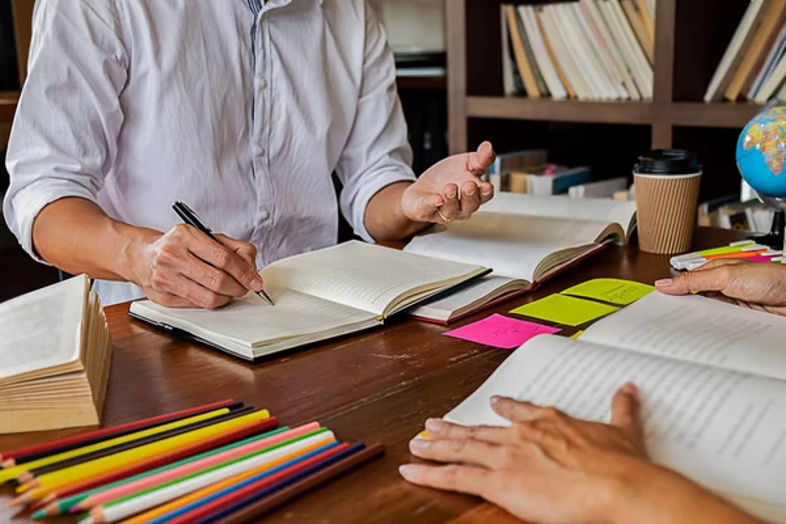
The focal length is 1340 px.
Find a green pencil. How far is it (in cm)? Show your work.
Location: (80, 497)
Opposite edges: (33, 515), (287, 426)
Size in pixels = √((287 - 33)² + (515 - 426)²) = 269 px
True size ≈ 15.7 cm
Depth = focal length × true size / size in pixels = 1340 × 15.7 / 269 = 78.2 cm
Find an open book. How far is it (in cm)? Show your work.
Location: (315, 299)
Opposite edges: (136, 317), (487, 270)
Size in pixels = √((487 - 136)² + (317 - 270)²) = 354 px
True size ≈ 30.7 cm
Depth = focal length × true size / size in pixels = 1340 × 30.7 / 354 = 116.2 cm
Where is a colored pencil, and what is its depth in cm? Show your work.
Location: (143, 452)
Opposite edges: (38, 486), (269, 413)
Size in pixels = √((269 - 38)² + (486 - 413)²) = 242 px
True size ≈ 14.8 cm
Depth = focal length × true size / size in pixels = 1340 × 14.8 / 242 = 82.0 cm
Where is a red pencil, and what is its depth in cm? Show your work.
Location: (165, 459)
Opposite edges: (47, 498), (275, 422)
Size in pixels = √((275 - 47)² + (498 - 422)²) = 240 px
True size ≈ 15.3 cm
Depth = focal length × true size / size in pixels = 1340 × 15.3 / 240 = 85.4 cm
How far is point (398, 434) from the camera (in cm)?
89.3
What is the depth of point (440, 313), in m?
1.137
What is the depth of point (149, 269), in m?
1.157
